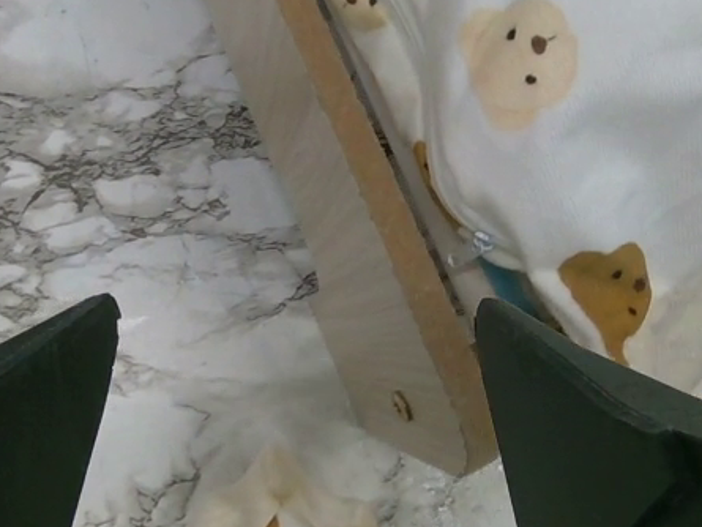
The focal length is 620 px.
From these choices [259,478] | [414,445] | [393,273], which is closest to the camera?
[393,273]

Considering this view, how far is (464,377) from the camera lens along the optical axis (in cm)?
18.3

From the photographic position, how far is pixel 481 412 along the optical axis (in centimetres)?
18.4

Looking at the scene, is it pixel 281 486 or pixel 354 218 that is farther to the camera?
pixel 281 486

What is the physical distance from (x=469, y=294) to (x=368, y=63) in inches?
3.71

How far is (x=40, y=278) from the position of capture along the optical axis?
29.8 cm

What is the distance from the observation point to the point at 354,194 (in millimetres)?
189

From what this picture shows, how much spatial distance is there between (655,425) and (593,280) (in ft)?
0.42

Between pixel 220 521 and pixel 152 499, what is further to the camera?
pixel 152 499

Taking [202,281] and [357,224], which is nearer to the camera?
[357,224]

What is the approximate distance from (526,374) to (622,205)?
0.10m

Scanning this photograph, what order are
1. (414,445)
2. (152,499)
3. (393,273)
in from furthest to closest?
1. (152,499)
2. (414,445)
3. (393,273)

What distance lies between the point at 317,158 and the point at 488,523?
22.5cm

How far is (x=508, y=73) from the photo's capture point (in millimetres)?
182

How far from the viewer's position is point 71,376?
0.12 metres

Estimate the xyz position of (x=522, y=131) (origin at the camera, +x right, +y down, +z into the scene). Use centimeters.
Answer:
(5.1, -3.9, 18.4)

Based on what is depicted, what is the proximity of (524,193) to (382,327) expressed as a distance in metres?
0.07

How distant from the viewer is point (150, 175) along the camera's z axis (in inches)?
12.46

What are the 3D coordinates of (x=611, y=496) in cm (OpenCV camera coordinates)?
(3.4, 3.0, 8.3)

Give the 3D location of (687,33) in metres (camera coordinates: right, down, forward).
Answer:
(0.096, -0.066, 0.177)

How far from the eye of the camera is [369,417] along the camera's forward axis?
294 millimetres

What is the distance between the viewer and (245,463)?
0.31 meters

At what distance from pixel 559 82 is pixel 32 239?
0.830 ft
